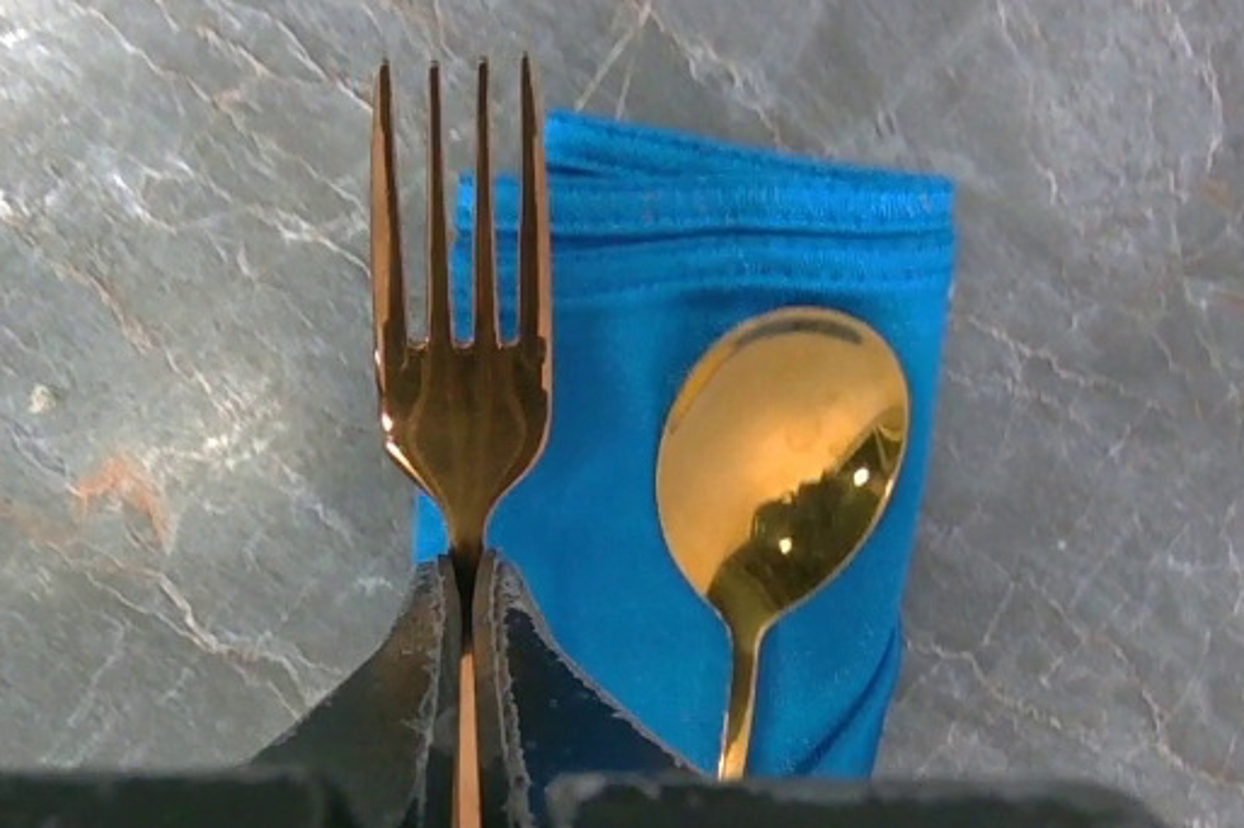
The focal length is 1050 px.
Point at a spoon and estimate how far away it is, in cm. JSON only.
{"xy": [782, 444], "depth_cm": 16.3}
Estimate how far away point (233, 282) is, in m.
0.176
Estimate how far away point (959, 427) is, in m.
0.191
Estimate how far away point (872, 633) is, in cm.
18.3
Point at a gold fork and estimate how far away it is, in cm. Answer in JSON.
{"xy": [461, 386], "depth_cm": 13.9}
